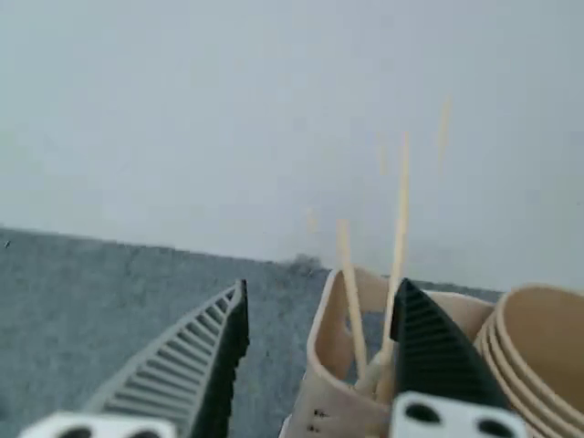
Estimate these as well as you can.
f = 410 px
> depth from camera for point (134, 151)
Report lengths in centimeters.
40.0 centimeters.
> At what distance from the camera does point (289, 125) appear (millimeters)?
I'd say 374 millimeters.
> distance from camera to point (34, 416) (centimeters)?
I'd say 28.7 centimeters.
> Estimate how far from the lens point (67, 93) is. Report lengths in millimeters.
It's 366 millimeters away.
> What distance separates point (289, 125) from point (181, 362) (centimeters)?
My estimate is 31.0 centimeters.
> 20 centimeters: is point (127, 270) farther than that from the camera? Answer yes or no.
yes
